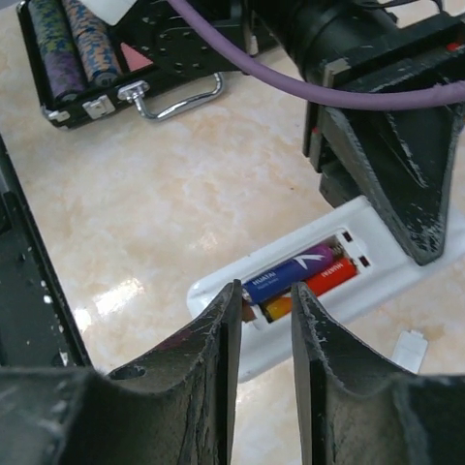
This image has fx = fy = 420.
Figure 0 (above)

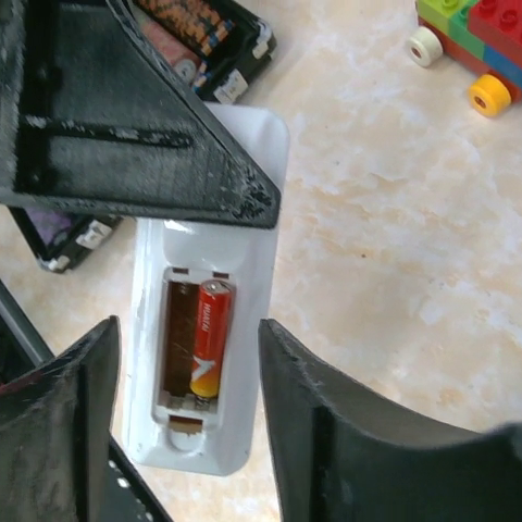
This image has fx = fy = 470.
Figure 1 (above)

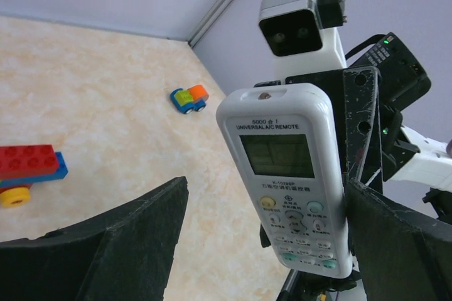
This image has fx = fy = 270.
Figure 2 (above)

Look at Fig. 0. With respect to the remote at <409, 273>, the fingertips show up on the left side of the frame.
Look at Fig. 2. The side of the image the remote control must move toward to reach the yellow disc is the left.
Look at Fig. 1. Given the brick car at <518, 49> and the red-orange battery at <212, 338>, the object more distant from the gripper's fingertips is the brick car.
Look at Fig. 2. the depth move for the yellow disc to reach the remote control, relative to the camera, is closer
